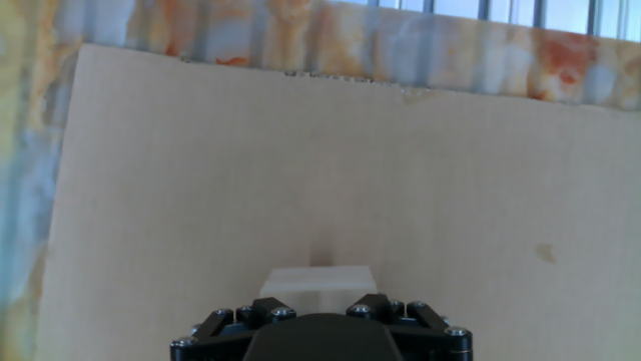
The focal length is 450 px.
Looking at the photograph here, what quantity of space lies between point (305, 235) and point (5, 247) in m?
0.21

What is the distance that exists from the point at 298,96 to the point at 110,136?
0.13 metres

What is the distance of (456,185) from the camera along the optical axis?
0.32 meters

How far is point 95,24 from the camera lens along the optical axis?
32.3cm

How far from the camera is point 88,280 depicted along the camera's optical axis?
1.029 ft

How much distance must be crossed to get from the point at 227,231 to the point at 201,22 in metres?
0.15

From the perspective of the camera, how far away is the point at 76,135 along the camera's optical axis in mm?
316

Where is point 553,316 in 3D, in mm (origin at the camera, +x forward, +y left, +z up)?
(314, -158, -89)

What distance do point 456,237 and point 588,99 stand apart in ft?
0.45

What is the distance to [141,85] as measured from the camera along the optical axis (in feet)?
1.04

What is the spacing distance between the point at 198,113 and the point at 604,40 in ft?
0.96

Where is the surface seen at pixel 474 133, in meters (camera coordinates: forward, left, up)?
(0.318, -0.105, 0.037)

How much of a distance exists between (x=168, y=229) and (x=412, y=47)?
21.4 centimetres

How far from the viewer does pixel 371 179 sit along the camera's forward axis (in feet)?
1.04

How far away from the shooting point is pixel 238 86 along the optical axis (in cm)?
31.8

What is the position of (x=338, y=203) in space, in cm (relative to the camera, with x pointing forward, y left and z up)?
(31.6, -1.0, -1.1)

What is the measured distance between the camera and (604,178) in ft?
1.04

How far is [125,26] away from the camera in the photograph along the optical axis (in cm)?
32.3
